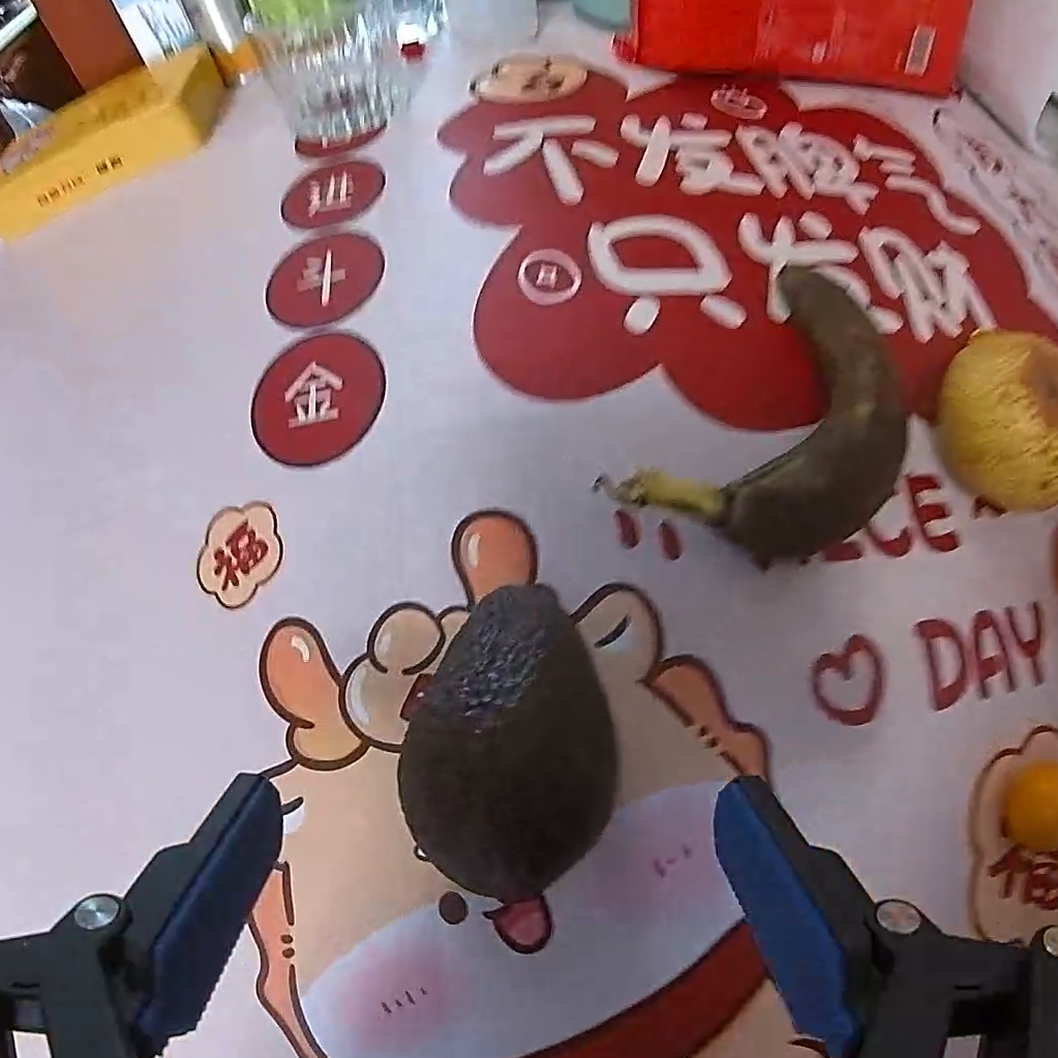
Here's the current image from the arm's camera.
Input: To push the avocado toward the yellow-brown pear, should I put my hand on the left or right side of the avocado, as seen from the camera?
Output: left
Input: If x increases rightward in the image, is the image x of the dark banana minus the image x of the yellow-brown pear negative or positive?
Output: negative
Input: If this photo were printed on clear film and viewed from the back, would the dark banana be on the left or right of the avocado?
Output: left
